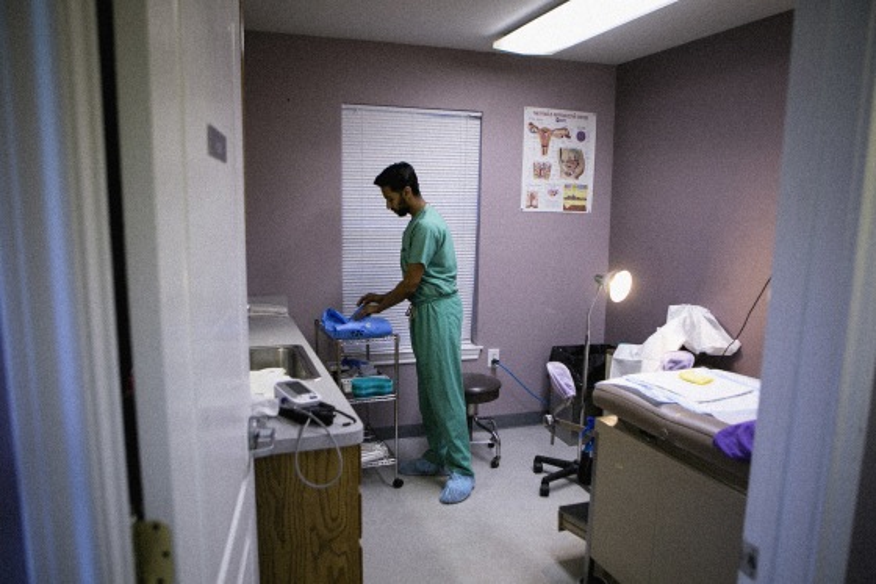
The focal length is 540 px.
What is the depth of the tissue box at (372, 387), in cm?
285.7
